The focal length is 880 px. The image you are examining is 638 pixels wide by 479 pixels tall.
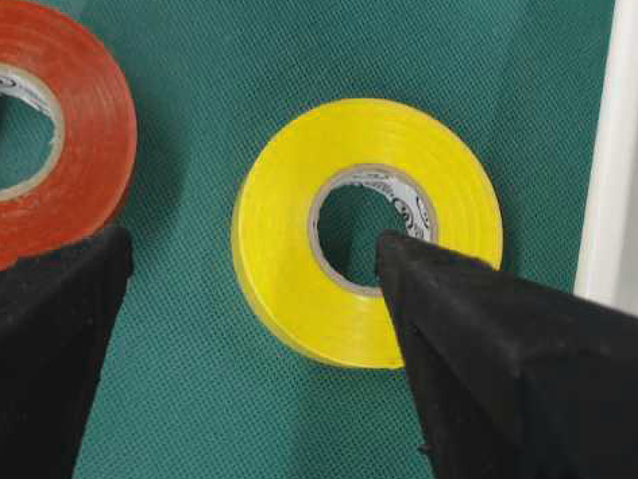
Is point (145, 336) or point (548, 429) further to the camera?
point (145, 336)

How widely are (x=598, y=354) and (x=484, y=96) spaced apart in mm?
190

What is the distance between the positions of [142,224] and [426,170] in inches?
3.18

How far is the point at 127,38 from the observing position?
25.2 cm

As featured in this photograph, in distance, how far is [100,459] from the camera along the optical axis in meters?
0.230

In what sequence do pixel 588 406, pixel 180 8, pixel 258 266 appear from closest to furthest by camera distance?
pixel 588 406 → pixel 258 266 → pixel 180 8

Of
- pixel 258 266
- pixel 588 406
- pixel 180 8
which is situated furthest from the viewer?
pixel 180 8

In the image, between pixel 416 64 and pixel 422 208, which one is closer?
pixel 422 208

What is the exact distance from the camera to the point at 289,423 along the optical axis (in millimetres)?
243

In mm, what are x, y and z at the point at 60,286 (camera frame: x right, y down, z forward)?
(-34, 6, 114)

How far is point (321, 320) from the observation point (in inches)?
9.10

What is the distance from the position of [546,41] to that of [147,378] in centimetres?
16.2

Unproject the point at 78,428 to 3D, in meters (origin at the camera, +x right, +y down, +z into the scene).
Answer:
(-0.035, 0.027, 0.126)

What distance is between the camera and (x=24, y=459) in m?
0.117

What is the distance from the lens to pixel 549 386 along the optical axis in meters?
0.087

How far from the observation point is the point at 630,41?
0.776 feet

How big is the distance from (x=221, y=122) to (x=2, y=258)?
0.074 m

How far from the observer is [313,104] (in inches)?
10.25

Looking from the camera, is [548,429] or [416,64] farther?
[416,64]

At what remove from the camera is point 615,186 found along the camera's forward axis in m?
0.228

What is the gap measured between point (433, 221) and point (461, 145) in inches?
0.94

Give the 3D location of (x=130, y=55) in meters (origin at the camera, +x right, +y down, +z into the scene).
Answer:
(-0.055, -0.053, 0.251)

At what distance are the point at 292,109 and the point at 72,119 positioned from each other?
2.59 inches
